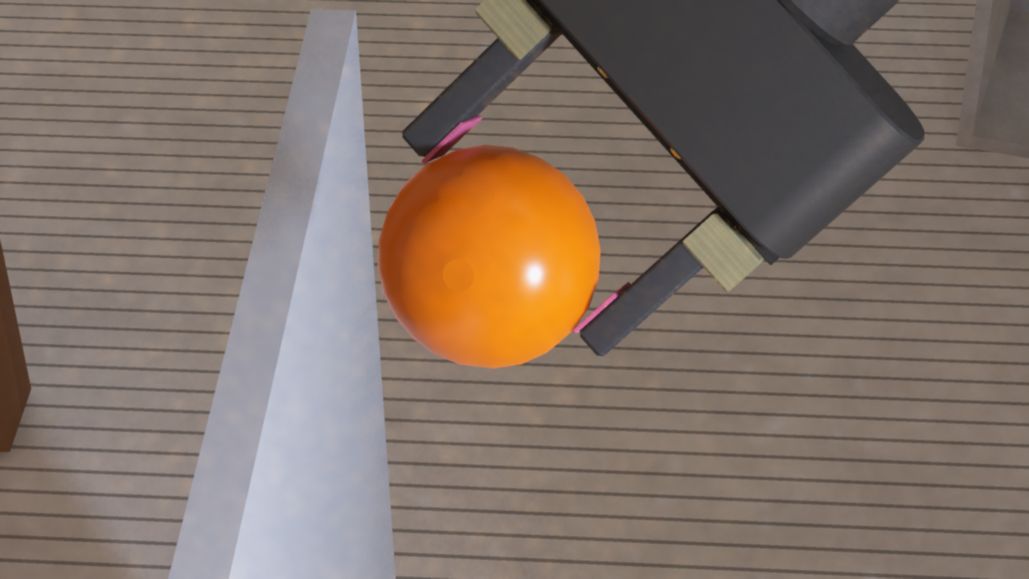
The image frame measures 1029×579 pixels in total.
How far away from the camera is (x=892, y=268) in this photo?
211.9cm

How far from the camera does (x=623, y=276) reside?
2.115 metres

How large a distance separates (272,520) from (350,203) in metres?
0.217

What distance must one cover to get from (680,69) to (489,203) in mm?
73

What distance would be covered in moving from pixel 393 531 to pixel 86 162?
0.599 metres

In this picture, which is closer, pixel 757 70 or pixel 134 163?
pixel 757 70

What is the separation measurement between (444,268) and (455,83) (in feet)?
0.204

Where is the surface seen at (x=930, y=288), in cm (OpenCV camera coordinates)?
(38.3, -0.1, 209.6)

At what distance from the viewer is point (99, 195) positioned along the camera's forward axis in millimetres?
2217

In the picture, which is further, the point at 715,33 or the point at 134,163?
the point at 134,163

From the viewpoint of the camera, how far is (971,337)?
2.044m

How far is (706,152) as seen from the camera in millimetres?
701

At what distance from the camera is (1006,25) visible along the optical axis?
2393mm

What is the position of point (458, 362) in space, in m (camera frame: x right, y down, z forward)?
(-0.018, 0.024, 0.739)

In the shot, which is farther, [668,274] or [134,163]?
[134,163]

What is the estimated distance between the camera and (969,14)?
2.436 metres

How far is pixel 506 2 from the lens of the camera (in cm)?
72.1

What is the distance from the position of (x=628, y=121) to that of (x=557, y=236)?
1.590m

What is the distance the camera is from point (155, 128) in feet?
7.545

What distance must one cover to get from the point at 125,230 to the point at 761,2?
1.554 m

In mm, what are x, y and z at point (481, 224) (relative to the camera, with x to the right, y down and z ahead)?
(-10, -20, 712)
